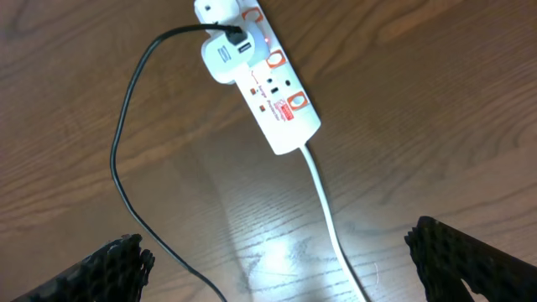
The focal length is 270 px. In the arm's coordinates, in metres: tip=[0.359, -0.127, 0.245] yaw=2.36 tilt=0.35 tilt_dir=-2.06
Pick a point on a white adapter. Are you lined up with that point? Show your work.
White adapter: pixel (247, 61)
Spot straight below the gripper: (287, 158)
Gap right in the picture: about -0.043 m
Gap up in the picture: about 0.108 m
Picture right, in the arm's axes = (cos(yaw), sin(yaw)) = (cos(2.36), sin(2.36)) = (-0.710, 0.704)
Picture up, in the arm's axes = (-sin(yaw), cos(yaw)) = (-0.704, -0.710)
Move = gap right * picture right + gap up * picture up = -0.043 * (-0.710, 0.704) + 0.108 * (-0.704, -0.710) = (-0.046, -0.107) m
New position = tip + move = (0.359, -0.127) + (-0.046, -0.107) = (0.313, -0.234) m
Length of the move = sqrt((-0.046)^2 + (-0.107)^2) = 0.116 m
Lined up (within 0.02 m)? 0.116 >= 0.02, so no
